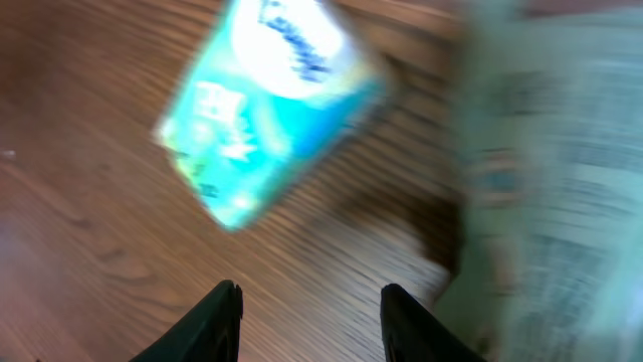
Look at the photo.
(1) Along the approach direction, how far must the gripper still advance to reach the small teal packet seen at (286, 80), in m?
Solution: Roughly 0.020 meters.
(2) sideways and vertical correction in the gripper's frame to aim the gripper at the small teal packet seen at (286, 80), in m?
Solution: Left by 0.009 meters; up by 0.059 meters.
